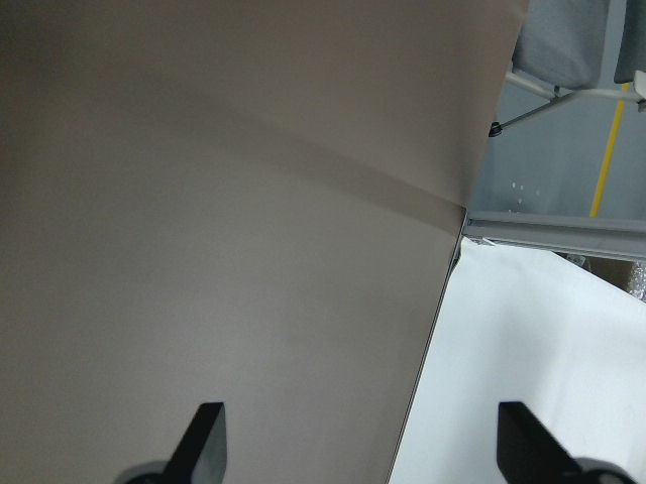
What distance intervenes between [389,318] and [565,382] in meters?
0.341

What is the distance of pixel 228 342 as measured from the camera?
37.5 cm

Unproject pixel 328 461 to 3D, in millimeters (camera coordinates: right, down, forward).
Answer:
(4, 207, 436)

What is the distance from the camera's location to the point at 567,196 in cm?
191.0

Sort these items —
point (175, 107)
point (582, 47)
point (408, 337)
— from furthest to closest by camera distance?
point (582, 47) > point (408, 337) > point (175, 107)

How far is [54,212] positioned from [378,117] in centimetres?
28.3

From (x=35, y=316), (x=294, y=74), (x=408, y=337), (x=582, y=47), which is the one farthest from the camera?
(x=582, y=47)

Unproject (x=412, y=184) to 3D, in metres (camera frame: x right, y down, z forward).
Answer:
(0.089, -0.057, 0.470)

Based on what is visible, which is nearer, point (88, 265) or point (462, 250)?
point (88, 265)

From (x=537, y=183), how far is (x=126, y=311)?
1781 millimetres

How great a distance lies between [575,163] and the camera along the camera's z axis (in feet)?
6.378

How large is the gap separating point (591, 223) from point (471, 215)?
4.95 inches

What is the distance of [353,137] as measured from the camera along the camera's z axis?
0.428 m

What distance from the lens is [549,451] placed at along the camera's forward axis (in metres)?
0.114

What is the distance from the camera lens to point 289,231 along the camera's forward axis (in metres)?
0.398

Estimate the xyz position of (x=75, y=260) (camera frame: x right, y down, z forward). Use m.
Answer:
(-0.166, 0.014, 0.312)

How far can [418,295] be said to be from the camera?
1.595ft

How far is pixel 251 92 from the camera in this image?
373mm

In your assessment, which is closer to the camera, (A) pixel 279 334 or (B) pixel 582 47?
(A) pixel 279 334

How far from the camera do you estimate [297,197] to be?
40.0 cm

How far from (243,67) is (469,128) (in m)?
0.265

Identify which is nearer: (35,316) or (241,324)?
(35,316)

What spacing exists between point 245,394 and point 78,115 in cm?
24.6
